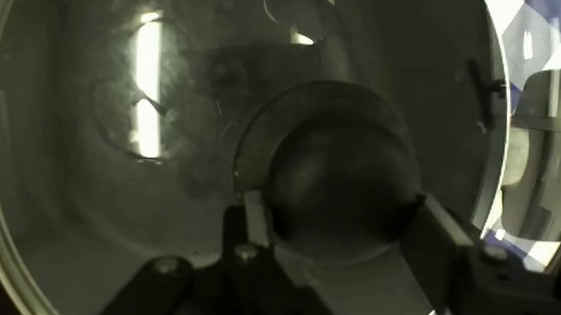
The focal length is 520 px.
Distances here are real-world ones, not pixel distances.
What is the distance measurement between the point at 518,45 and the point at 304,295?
30.3 cm

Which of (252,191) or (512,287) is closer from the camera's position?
(512,287)

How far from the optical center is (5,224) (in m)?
0.20

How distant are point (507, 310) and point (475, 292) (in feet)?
0.05

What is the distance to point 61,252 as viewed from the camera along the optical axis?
210mm

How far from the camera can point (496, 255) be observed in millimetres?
129

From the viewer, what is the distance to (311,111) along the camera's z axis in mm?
165

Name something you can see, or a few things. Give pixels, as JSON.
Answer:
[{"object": "lid", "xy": [197, 89]}]

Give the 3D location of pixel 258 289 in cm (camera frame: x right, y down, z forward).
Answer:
(-0.5, 2.8, 10.8)

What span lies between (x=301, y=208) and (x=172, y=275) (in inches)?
2.10

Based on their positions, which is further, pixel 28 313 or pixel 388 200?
pixel 28 313

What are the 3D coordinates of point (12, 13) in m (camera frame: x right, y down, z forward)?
(-0.096, -0.052, 0.181)

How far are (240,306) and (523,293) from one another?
0.191ft

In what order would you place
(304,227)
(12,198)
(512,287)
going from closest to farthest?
(512,287)
(304,227)
(12,198)

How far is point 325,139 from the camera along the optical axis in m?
0.15

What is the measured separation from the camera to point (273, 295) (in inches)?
4.03

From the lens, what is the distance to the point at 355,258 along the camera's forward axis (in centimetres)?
16.2

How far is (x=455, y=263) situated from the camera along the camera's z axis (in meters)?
0.14
